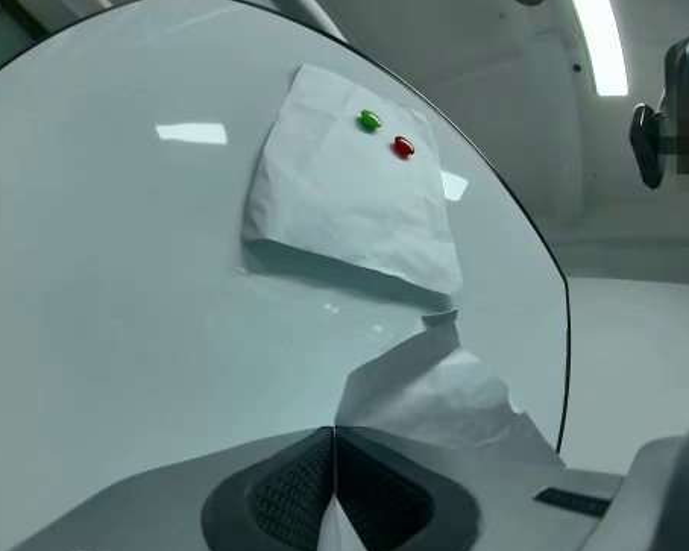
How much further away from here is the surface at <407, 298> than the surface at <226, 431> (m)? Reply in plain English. Relative to the camera, the surface at <407, 298> is deeper than the surface at <226, 431> by 0.093 meters.
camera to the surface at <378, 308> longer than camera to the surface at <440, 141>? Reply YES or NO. NO
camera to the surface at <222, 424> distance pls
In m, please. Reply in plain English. The distance between the camera and the surface at <222, 424> comes out to 0.103 meters.
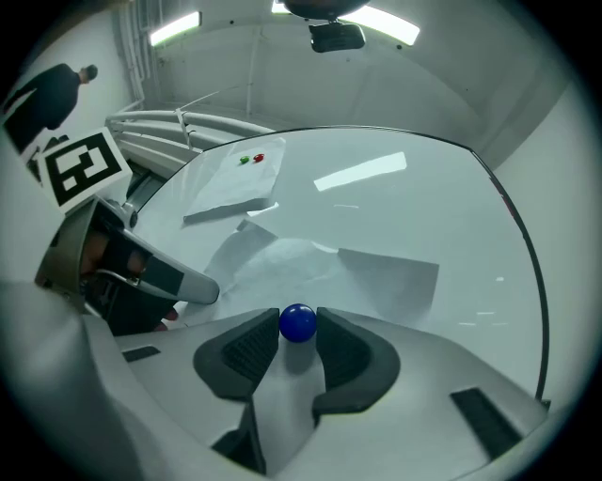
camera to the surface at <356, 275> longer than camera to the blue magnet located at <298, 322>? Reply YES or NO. YES
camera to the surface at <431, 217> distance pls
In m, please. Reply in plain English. The distance between the camera and the surface at <431, 217> comes out to 0.138 meters.
